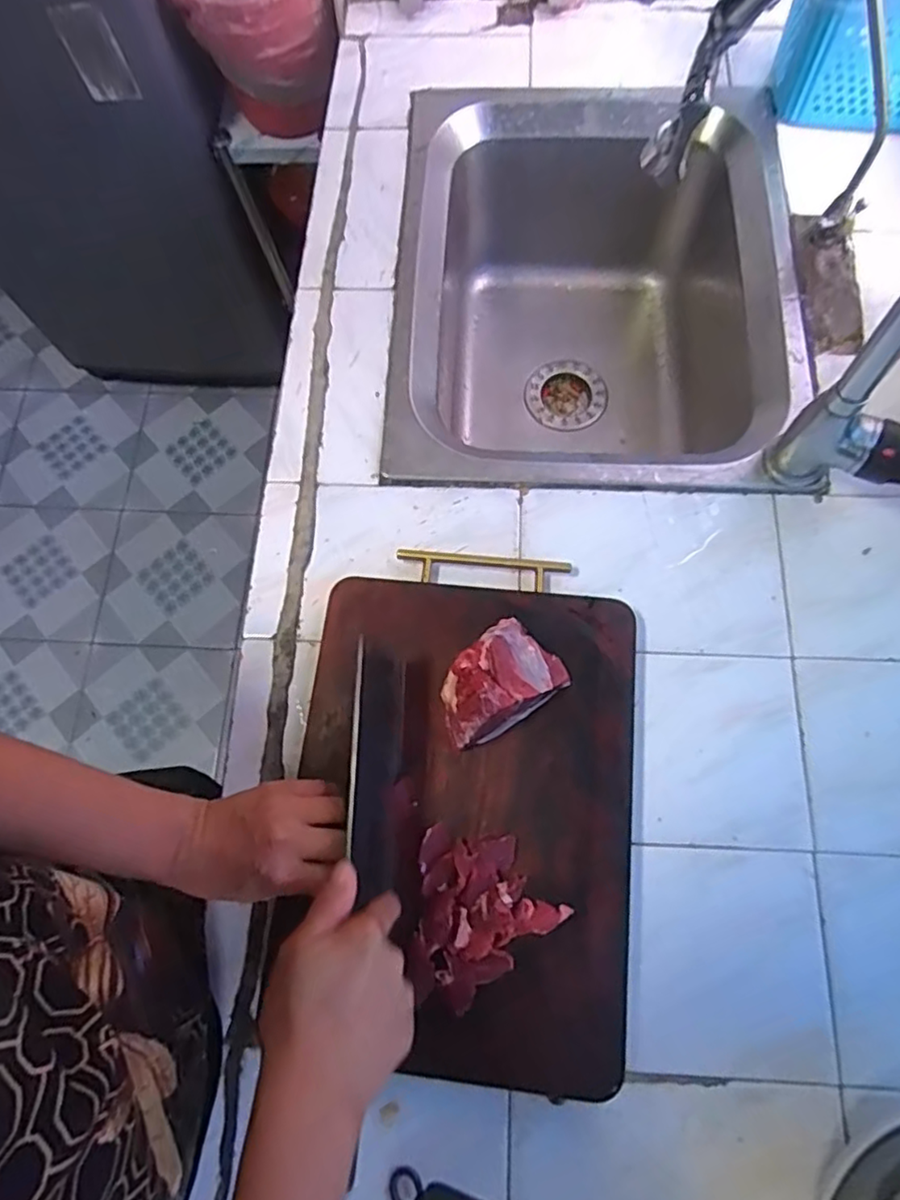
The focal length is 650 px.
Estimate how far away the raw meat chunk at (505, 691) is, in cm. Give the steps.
Edges: (449, 736), (557, 657)
Actual span ≈ 10.1 cm
Span in pixels = √((557 − 449)² + (736 − 657)²) = 134 px
Distance = focal length × actual span ÷ span in pixels = 650 × 10.1 ÷ 134 = 49.0 cm
